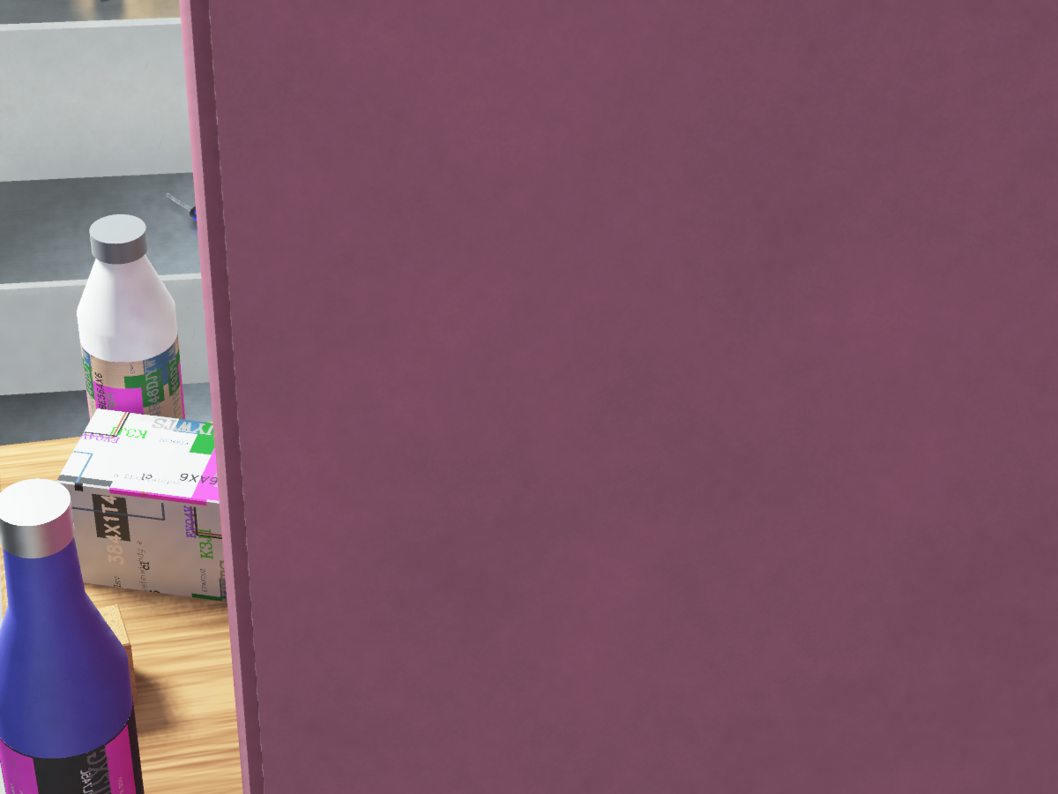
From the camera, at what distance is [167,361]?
1.142 m

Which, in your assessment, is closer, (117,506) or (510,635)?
(510,635)

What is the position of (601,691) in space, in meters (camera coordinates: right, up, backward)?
(0.018, -0.074, -0.517)

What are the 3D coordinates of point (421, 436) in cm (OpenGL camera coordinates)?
(-2.4, -0.9, -45.9)

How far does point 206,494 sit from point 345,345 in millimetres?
661

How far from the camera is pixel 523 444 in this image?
1.527 feet

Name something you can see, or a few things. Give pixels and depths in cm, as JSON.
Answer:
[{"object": "bottle", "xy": [128, 326], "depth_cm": 111.5}]

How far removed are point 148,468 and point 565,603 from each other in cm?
64.2

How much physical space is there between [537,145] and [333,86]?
4.4 cm

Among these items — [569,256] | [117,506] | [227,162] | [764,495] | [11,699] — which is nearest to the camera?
[227,162]

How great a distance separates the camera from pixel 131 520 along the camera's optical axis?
43.24 inches

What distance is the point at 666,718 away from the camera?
527mm

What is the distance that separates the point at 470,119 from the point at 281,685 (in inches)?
6.23

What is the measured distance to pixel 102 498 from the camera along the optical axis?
3.585 feet

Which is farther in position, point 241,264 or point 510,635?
point 510,635

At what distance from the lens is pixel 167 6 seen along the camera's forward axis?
79.32 inches

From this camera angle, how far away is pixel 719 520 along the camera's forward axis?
1.607ft

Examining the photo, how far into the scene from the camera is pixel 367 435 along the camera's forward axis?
1.496 ft
